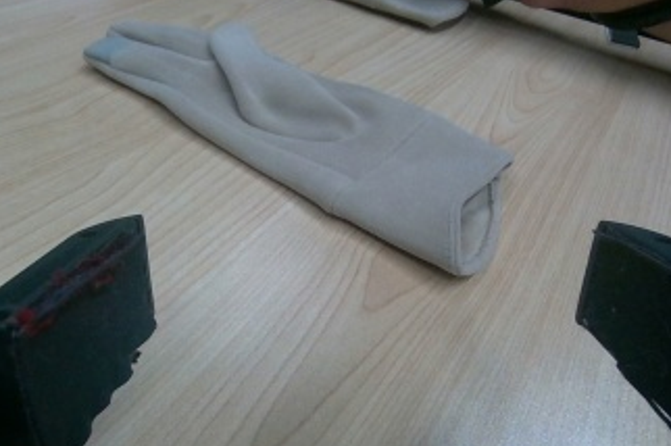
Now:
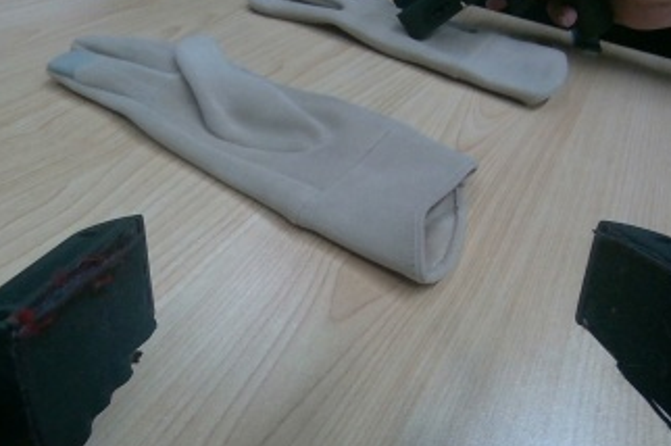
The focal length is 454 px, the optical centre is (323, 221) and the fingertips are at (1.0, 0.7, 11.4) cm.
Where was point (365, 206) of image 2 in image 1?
[400, 196]
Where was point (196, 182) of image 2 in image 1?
[230, 169]
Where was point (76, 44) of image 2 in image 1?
[111, 31]
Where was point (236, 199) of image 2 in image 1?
[270, 186]
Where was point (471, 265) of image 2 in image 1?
[507, 259]
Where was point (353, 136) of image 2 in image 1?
[387, 127]
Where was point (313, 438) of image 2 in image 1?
[349, 425]
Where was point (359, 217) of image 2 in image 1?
[394, 208]
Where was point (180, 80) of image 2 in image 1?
[214, 67]
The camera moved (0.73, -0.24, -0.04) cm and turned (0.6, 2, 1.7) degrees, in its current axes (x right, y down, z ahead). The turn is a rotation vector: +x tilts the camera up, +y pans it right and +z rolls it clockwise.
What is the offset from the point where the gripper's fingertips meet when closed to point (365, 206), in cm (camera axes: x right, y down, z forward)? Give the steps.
Same point in image 1: (400, 196)
Lens distortion: small
With the camera's turn undone = (400, 196) rotated by (-0.6, -2, -1.7) degrees = (383, 199)
Shift in x = 383 - 365 = 18 px
Pixels from centre = 383 - 323 = 60 px
Depth = (focal length * move right - pixels from centre * move ahead) / shift = (454 * 0.73 - 60 * (-0.04)) / 18 = (331.42 - (-2.4)) / 18 = 333.82 / 18 = 18.5 cm
Right of the camera = (x - centre x) * depth / focal length = (365 - 323) * 18.5 / 454 = 1.7 cm
Down from the camera = (y - centre y) * depth / focal length = (206 - 221) * 18.5 / 454 = -0.6 cm
From the fingertips = (right, down, depth) - fingertips = (1.7, -0.6, 18.5) - (1.0, 0.7, 11.4) = (0.7, -1.3, 7.1) cm
Is that point where the fingertips would close? no
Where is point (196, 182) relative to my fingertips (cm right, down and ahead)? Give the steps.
Same point in image 1: (230, 169)
Lens distortion: small
With the camera's turn undone = (230, 169) rotated by (-0.6, -2, -1.7) degrees = (212, 176)
Shift in x = 212 - 196 = 16 px
Pixels from centre = 212 - 323 = -111 px
Depth = (focal length * move right - pixels from centre * move ahead) / shift = (454 * 0.73 - (-111) * (-0.04)) / 16 = (331.42 - 4.44) / 16 = 326.98 / 16 = 20.4 cm
Right of the camera = (x - centre x) * depth / focal length = (196 - 323) * 20.4 / 454 = -5.7 cm
Down from the camera = (y - centre y) * depth / focal length = (182 - 221) * 20.4 / 454 = -1.8 cm
From the fingertips = (right, down, depth) - fingertips = (-5.7, -1.8, 20.4) - (1.0, 0.7, 11.4) = (-6.7, -2.5, 9.0) cm
Is that point where the fingertips would close? no
